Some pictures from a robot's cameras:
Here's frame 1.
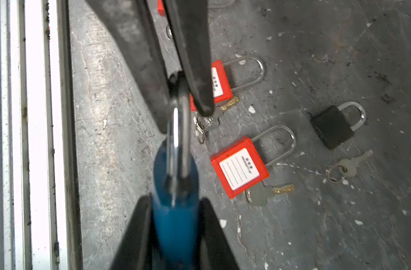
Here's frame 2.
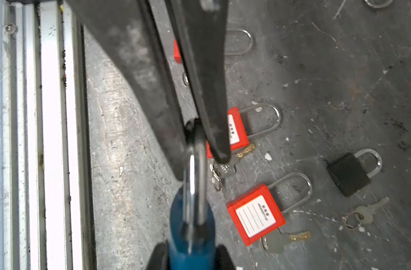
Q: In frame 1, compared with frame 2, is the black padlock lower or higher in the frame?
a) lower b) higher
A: b) higher
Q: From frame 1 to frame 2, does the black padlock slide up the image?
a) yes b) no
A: b) no
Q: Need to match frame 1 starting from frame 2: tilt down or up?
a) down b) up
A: a) down
